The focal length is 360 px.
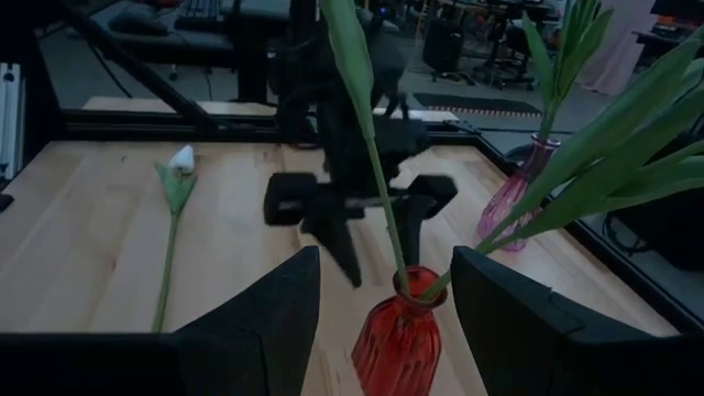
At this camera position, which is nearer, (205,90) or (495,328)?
(495,328)

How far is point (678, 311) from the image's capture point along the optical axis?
385 mm

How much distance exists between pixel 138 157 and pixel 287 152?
21.6 cm

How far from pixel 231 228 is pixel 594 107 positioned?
467.0 cm

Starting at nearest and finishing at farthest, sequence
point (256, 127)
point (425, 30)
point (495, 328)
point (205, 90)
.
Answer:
point (495, 328) < point (256, 127) < point (205, 90) < point (425, 30)

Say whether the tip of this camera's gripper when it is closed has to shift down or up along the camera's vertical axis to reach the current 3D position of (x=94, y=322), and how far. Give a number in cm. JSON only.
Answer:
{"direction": "down", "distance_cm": 8.4}

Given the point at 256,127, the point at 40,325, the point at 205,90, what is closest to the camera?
the point at 40,325

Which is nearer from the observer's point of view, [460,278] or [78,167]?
[460,278]

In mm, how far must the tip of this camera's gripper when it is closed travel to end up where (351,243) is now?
192

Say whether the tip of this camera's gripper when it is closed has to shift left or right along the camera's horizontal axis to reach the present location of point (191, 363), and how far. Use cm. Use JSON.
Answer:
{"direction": "left", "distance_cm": 2.8}

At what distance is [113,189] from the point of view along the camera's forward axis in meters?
0.444

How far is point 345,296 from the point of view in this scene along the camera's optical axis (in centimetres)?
35.9

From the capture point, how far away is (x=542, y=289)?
7.7 cm

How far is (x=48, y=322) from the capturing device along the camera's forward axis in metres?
0.290

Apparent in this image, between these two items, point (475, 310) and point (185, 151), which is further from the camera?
point (185, 151)

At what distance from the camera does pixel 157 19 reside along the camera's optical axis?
0.892m

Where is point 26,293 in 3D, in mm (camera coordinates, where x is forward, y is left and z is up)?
(310, 287, -81)

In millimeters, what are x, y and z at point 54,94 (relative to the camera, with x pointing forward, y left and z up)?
(499, 424, 149)

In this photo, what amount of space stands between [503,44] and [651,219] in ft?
10.553

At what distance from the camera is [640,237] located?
2004mm

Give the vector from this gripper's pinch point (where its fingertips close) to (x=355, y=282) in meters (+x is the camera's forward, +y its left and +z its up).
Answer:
(0.186, 0.010, -0.049)

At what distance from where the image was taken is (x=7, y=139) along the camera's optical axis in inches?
17.23

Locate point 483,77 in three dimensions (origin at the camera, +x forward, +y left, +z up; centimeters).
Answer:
(445.1, -159.3, 152.6)

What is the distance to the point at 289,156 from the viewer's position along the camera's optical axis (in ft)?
1.883

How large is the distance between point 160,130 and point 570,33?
0.553 meters

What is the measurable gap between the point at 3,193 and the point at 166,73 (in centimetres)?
54.1

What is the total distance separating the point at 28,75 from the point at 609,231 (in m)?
2.443
